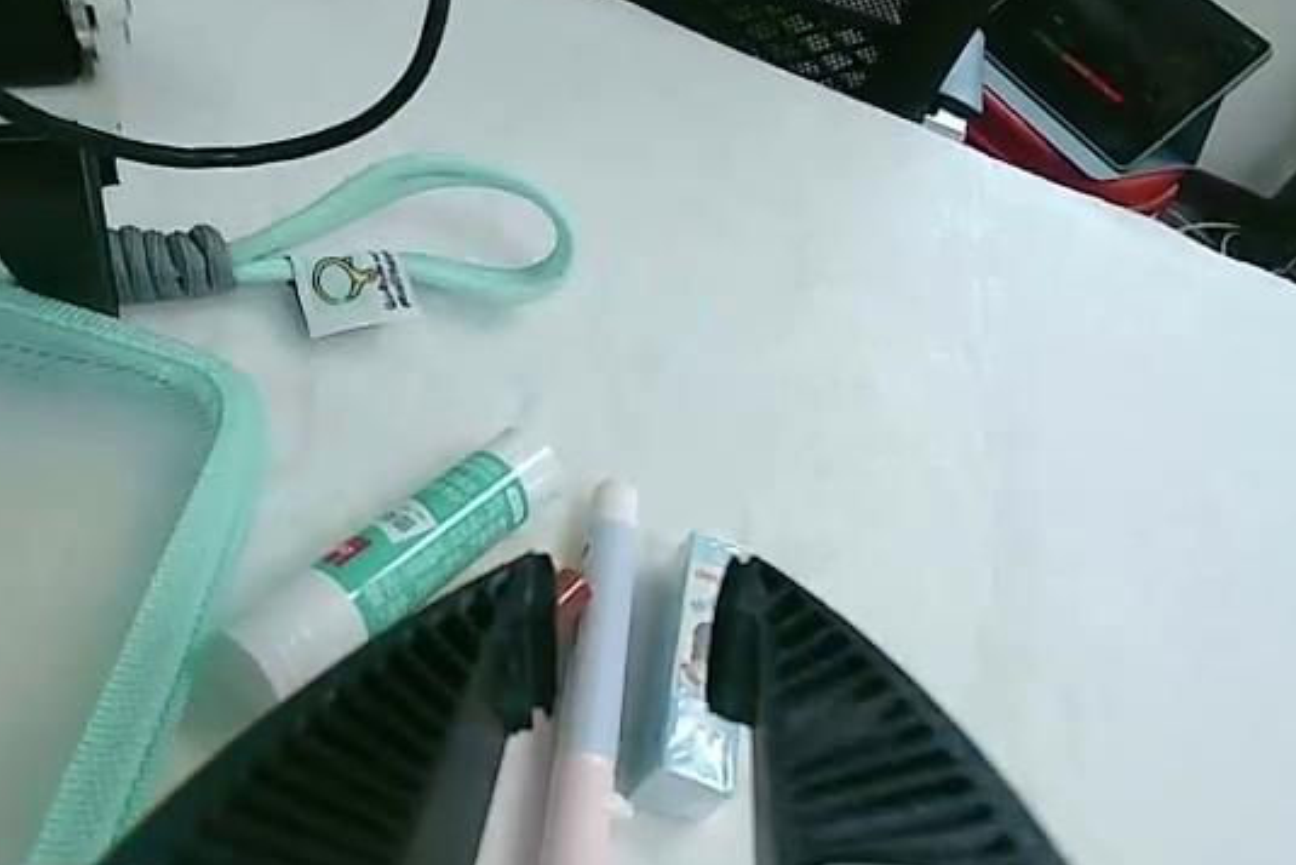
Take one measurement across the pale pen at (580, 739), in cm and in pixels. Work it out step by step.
True size ~ 1.2 cm
Edges: (557, 736), (617, 744)
Apparent size = sqrt((617 - 557)**2 + (744 - 736)**2) = 61 px
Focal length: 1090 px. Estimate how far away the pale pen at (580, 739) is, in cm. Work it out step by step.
Depth = focal length * true size / apparent size = 1090 * 1.2 / 61 = 21.4 cm
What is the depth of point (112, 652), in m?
0.206
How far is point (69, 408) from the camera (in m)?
0.237
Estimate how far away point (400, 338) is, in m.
0.283
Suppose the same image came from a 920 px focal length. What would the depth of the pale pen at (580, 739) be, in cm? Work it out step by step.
Depth = focal length * true size / apparent size = 920 * 1.2 / 61 = 18.1 cm
